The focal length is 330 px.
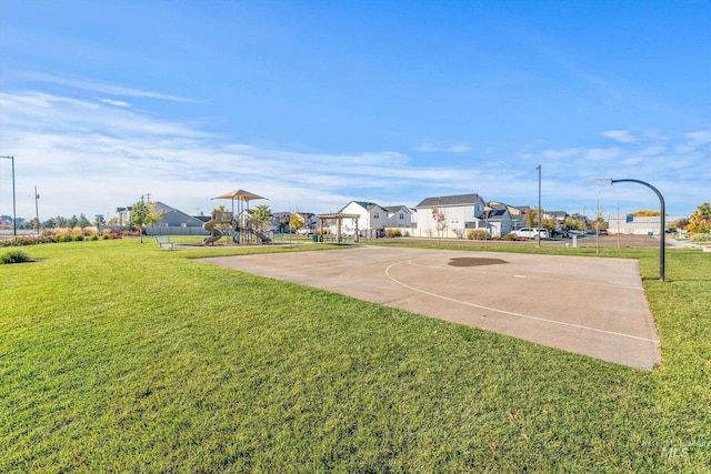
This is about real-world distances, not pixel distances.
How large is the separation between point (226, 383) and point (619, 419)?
414 centimetres

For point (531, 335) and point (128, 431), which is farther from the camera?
point (531, 335)

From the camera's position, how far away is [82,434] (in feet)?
10.2

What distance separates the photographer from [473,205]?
53281 millimetres

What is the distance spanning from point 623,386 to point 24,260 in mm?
20772

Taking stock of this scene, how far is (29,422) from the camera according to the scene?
3.28 m

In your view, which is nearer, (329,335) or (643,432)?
(643,432)

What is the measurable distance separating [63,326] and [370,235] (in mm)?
49376

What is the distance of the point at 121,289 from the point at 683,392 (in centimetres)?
1042

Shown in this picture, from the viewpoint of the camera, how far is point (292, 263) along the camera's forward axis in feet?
49.1

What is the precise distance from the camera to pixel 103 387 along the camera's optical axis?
388cm

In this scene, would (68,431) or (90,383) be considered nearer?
(68,431)

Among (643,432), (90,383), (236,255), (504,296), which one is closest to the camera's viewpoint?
(643,432)

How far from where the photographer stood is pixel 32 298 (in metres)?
7.44

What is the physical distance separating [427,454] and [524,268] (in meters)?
12.6

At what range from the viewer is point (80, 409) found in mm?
3492

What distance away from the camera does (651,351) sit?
15.6 ft

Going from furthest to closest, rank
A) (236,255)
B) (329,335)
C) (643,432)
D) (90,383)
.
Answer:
(236,255) > (329,335) > (90,383) > (643,432)

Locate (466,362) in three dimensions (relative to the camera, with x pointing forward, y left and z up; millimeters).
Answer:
(4348, -1453, -1650)

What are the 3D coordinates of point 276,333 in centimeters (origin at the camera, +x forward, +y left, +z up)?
(545, 131, -159)

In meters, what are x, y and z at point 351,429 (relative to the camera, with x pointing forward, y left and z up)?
(3.13, 0.04, -1.82)

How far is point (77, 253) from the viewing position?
17688 mm

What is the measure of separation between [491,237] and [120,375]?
49374 mm
